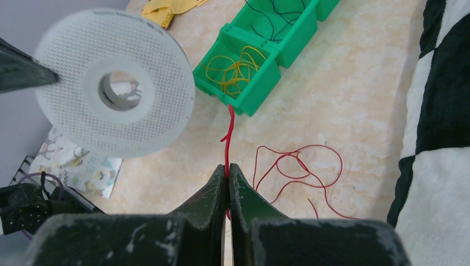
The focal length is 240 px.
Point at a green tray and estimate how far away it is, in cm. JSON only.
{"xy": [230, 41], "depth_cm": 48.5}
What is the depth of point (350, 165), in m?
0.375
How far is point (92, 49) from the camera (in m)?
0.288
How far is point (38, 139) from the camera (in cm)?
73.4
